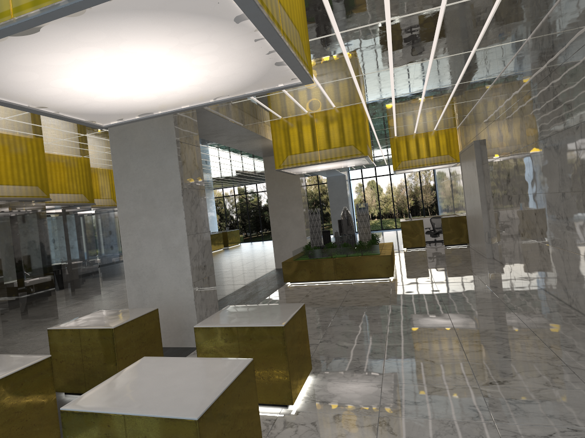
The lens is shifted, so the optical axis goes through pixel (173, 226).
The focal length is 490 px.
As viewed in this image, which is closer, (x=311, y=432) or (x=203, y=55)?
(x=203, y=55)

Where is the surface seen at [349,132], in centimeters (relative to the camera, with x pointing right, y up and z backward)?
(582, 313, -1615)

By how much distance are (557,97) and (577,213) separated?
2295mm

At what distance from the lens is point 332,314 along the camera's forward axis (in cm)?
1194

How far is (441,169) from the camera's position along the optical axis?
36004 mm

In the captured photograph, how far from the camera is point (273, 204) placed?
23279 mm

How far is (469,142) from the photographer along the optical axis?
21.3 metres

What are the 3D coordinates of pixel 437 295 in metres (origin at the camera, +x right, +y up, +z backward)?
(6.96, -1.82, -12.87)

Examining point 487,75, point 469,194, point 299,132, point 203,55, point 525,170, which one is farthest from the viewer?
point 469,194

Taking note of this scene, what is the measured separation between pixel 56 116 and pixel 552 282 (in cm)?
1174

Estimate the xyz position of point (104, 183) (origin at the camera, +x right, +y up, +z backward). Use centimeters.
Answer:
(-353, 219, -2475)

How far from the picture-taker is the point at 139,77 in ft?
16.4

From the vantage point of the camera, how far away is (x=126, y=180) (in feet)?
35.3

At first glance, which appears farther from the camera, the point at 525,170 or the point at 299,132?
the point at 299,132

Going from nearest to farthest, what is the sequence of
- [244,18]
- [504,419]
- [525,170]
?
[244,18]
[504,419]
[525,170]

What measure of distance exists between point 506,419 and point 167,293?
6.36m

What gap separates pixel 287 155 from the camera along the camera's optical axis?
1706 cm

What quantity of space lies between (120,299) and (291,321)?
498 inches

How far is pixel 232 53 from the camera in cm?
457

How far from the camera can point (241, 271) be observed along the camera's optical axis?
2364 centimetres

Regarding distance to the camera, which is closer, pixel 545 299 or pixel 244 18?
pixel 244 18

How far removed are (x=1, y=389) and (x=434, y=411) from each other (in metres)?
5.11

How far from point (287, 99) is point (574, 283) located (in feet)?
26.6
